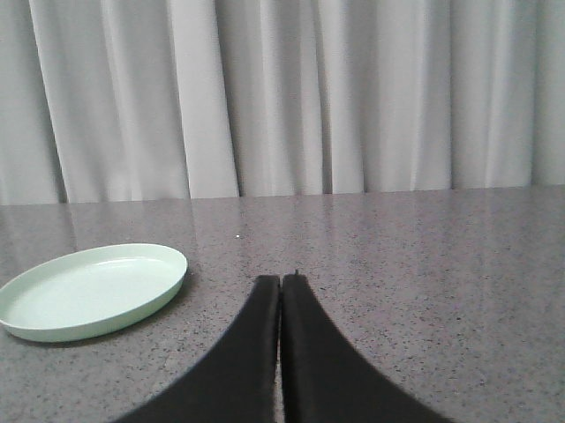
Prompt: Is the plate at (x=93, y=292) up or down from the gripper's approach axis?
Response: down

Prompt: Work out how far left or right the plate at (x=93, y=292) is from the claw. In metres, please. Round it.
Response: 0.19m to the left

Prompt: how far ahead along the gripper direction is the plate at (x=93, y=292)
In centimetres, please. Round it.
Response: roughly 29cm

